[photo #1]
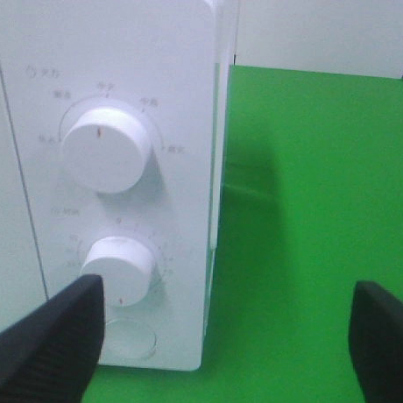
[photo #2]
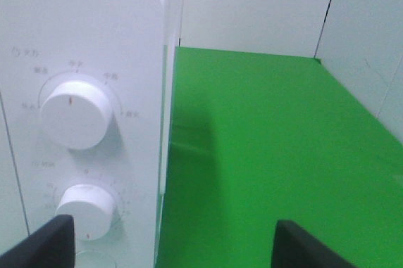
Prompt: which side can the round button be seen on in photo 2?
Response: Left.

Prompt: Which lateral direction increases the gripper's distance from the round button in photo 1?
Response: Right.

